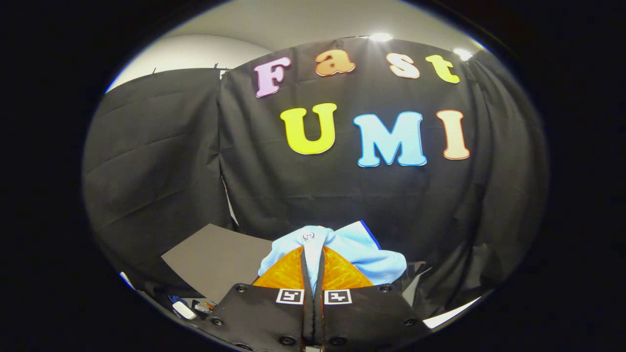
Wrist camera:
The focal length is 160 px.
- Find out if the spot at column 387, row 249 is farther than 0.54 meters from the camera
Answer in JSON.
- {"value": true}
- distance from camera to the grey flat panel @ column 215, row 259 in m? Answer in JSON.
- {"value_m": 0.348}
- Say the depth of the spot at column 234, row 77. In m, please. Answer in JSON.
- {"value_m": 0.808}
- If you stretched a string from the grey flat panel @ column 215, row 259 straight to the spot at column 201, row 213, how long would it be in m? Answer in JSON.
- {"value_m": 0.659}
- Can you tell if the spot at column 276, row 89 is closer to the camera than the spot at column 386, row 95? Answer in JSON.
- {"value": false}
